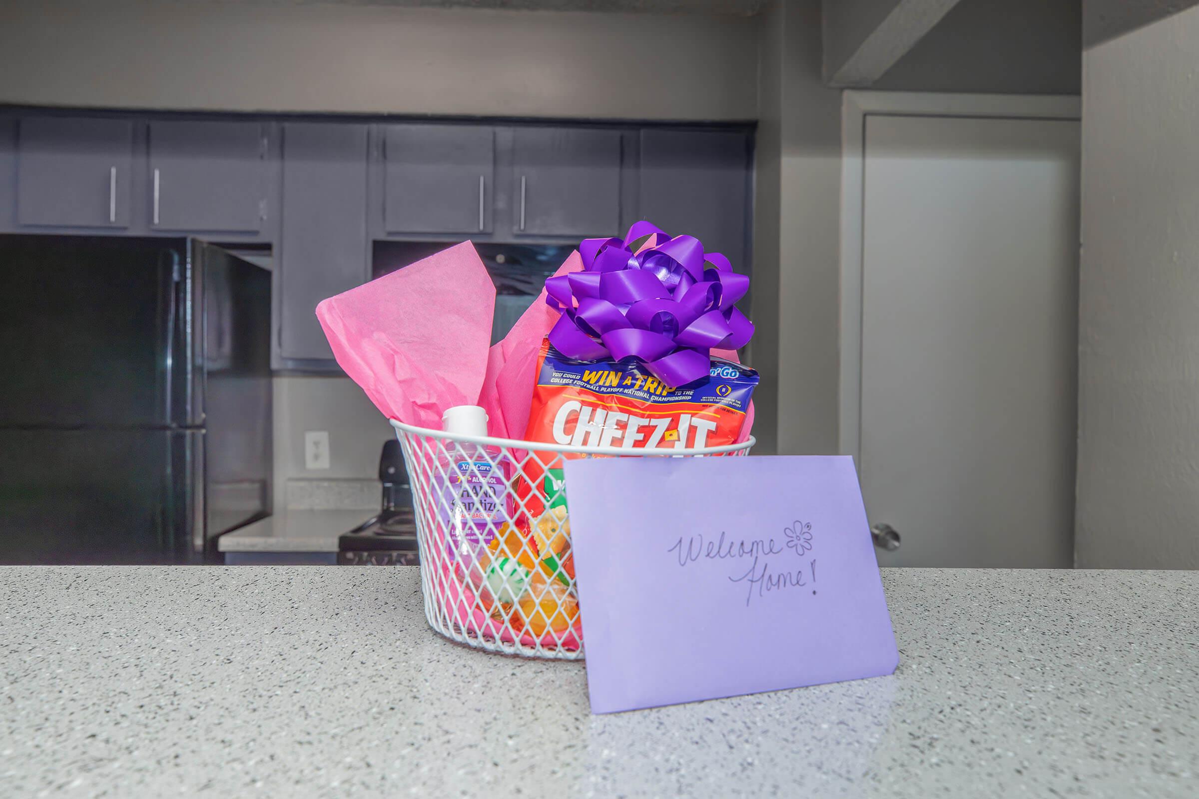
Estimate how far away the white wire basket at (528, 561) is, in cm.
37.2
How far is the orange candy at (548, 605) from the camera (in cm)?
37.0
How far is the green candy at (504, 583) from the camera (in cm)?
36.4
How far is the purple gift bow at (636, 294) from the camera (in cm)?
39.4
